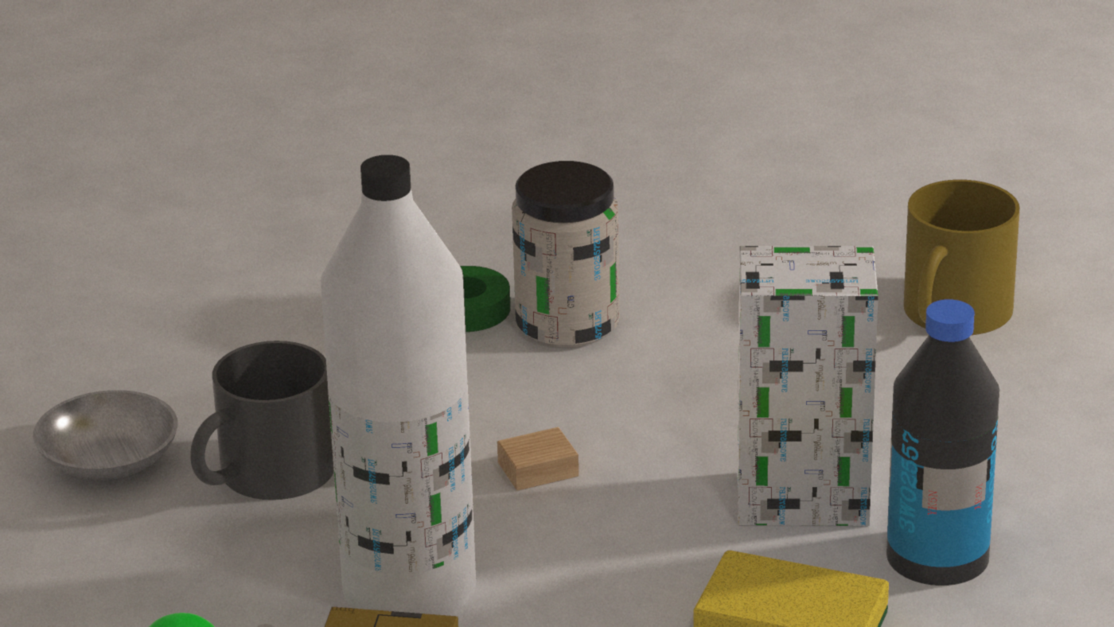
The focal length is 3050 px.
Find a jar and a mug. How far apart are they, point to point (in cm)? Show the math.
Jar: pixel (566, 254), depth ≈ 220.6 cm
Mug: pixel (268, 422), depth ≈ 205.9 cm
Offset in the image plane ≈ 23.3 cm
Depth offset = 220.6 − 205.9 = 14.7 cm
Distance = √(offset in the image plane² + depth offset²) = √(23.3² + 14.7²) = 27.5 cm
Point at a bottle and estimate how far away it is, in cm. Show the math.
Pixel: (399, 404)
Edge pixels: (327, 388), (467, 382)
Apparent size = √((467 − 327)² + (388 − 382)²) = 140 px
True size ≈ 8.7 cm
Depth = focal length × true size ÷ apparent size = 3050 × 8.7 ÷ 140 = 189.5 cm
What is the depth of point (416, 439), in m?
1.896
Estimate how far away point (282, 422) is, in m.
2.061
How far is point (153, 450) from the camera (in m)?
2.137
